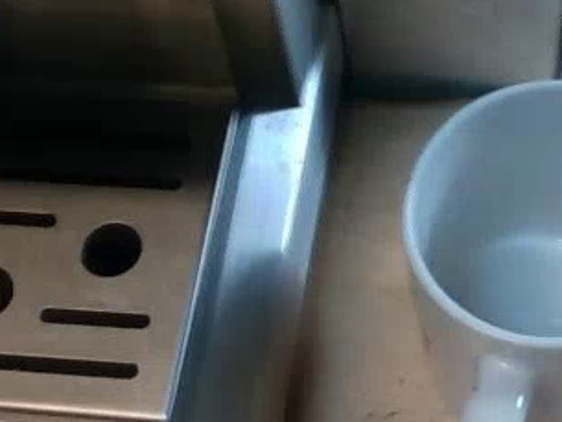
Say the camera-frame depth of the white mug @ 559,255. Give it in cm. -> 37.4 cm
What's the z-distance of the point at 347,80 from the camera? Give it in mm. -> 427 mm
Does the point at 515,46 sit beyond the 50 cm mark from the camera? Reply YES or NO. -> NO
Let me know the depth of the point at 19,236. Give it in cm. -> 36.1 cm
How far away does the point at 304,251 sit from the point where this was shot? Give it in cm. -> 37.5 cm
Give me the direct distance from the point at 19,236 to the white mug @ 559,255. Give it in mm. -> 175 mm
